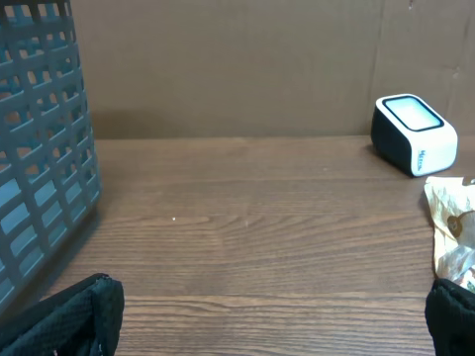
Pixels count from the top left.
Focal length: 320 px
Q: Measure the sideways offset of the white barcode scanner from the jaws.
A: right 20.4 centimetres
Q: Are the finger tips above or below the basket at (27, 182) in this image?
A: below
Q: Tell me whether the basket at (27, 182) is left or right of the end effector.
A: left
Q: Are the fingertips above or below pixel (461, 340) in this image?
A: above
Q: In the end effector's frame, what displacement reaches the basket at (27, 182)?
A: left 19.5 centimetres, down 4.3 centimetres, forward 15.7 centimetres
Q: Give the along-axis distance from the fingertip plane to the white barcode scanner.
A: 36.7 centimetres
